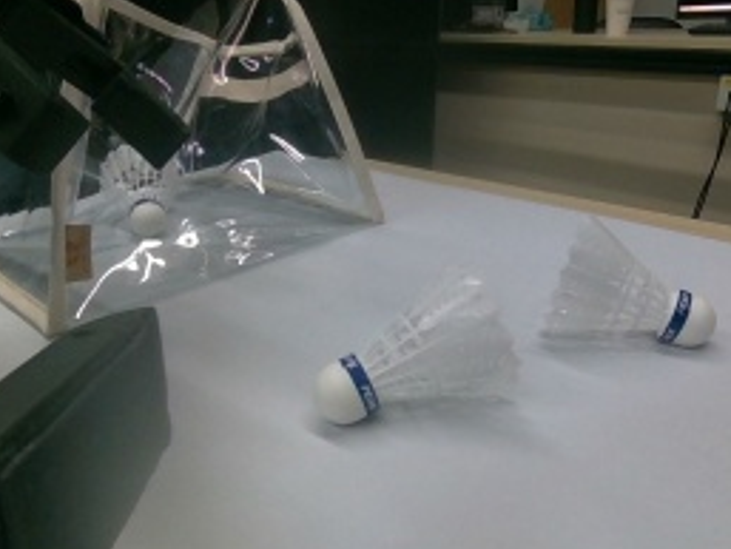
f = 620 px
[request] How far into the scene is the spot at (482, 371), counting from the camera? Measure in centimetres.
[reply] 24.9 centimetres
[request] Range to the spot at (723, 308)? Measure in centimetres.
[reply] 32.8 centimetres
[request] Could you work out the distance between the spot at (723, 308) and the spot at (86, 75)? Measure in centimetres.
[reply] 33.8 centimetres
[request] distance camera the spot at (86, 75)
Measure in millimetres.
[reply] 272 millimetres
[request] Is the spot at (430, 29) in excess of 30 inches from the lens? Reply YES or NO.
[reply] YES
